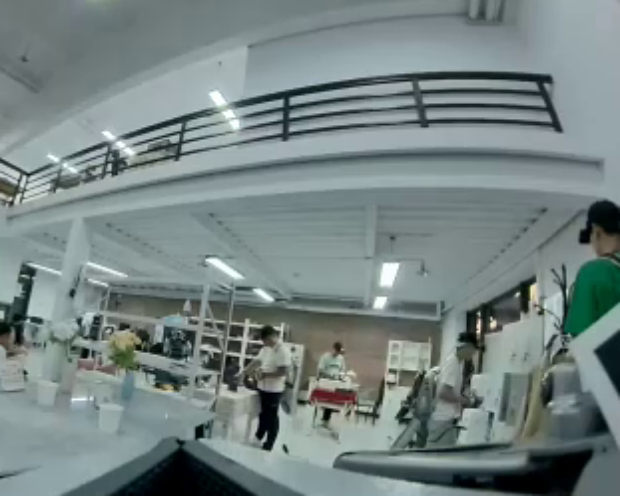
<question>Give me the depth of the surface at (339, 305). In feet, please. No need to be exact. Say it as you would aloud.</question>
<answer>Twenty-one feet.</answer>
<question>how far apart the surface at (286, 281) and the surface at (54, 134)
In feet, please. No need to be exact. Say it as you would aloud.</question>
<answer>Eighteen feet.</answer>
<question>Need the farther of the surface at (435, 329) and the surface at (242, 473) from the camera.</question>
<answer>The surface at (435, 329).</answer>
